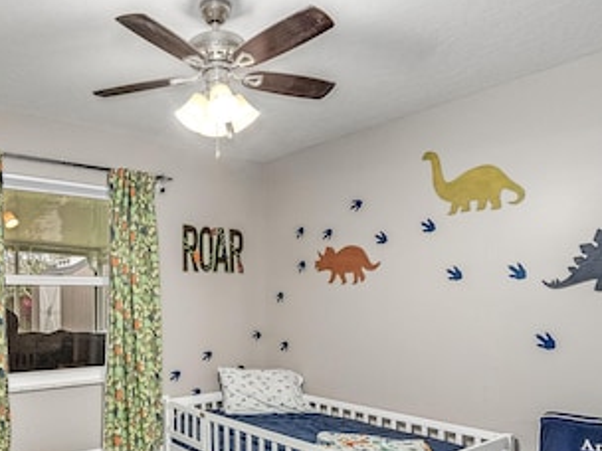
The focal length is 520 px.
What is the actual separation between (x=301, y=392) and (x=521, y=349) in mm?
1679

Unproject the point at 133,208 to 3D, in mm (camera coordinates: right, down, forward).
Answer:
(-1255, -121, 3714)

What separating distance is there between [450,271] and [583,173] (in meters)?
0.85

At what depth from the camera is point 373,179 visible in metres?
3.99

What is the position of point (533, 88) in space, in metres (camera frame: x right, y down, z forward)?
(1.22, -0.72, 3.33)

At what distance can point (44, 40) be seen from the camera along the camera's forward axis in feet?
8.01

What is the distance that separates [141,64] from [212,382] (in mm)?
2579

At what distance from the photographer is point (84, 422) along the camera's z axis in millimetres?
3315

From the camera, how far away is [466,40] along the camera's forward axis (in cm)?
287

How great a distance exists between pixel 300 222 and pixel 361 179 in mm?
675

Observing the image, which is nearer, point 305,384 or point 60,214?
point 60,214

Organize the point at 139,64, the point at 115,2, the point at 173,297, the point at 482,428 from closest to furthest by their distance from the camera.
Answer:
the point at 115,2 < the point at 139,64 < the point at 482,428 < the point at 173,297

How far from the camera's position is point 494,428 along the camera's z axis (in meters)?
3.20

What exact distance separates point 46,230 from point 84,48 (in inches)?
56.6

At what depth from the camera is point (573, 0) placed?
2611 millimetres

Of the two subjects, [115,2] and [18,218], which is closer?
[115,2]

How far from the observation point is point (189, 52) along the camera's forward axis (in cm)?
204

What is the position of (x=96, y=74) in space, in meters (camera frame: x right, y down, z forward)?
(-1.14, -0.82, 2.82)

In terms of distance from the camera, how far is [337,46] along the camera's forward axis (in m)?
2.81

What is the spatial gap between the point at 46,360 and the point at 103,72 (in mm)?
2002

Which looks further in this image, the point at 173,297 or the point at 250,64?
the point at 173,297

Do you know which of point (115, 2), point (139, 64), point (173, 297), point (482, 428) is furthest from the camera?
point (173, 297)

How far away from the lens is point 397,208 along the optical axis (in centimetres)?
383
